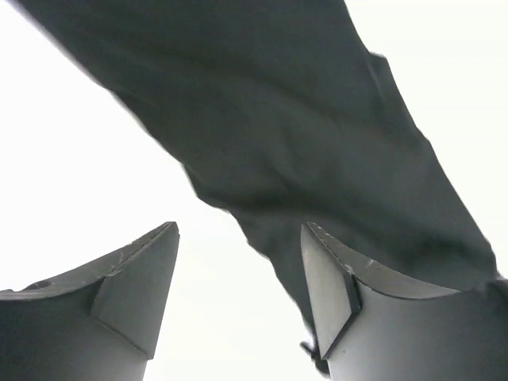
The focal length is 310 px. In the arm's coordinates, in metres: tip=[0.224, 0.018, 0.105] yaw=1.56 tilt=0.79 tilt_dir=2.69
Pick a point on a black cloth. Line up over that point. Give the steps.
Black cloth: pixel (286, 123)
Where the gripper would land: (197, 193)
Gap right in the image ≈ 0.075 m
Gap up in the image ≈ 0.054 m
Image right, in the arm's axes = (cos(yaw), sin(yaw)) = (cos(1.56), sin(1.56)) = (0.011, 1.000)
Image up, in the arm's axes = (-sin(yaw), cos(yaw)) = (-1.000, 0.011)
Move = gap right × image right + gap up × image up = 0.075 × (0.011, 1.000) + 0.054 × (-1.000, 0.011) = (-0.053, 0.076) m
Goal = tip + move = (0.224, 0.018) + (-0.053, 0.076) = (0.171, 0.094) m
Length of the move = √((-0.053)² + 0.076²) = 0.093 m
Lined up before the move (within 0.02 m)? 0.093 ≥ 0.02, so no
